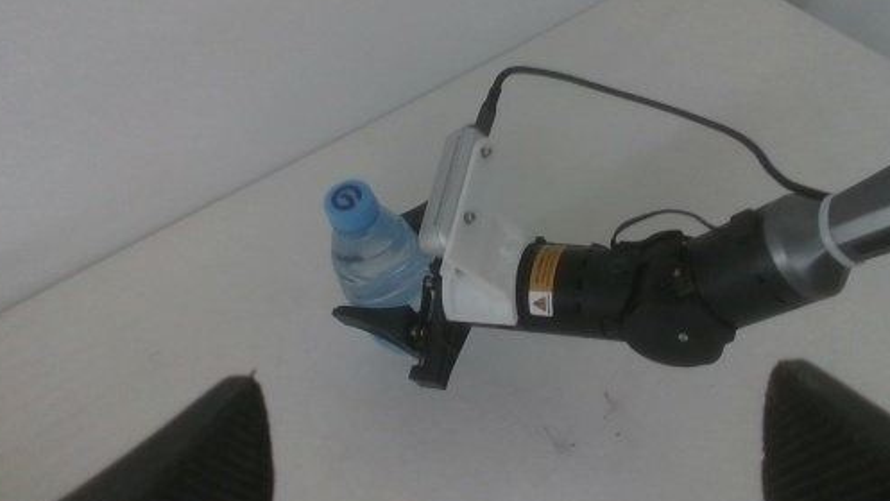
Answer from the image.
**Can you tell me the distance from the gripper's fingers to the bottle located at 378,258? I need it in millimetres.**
About 389mm from the bottle located at 378,258.

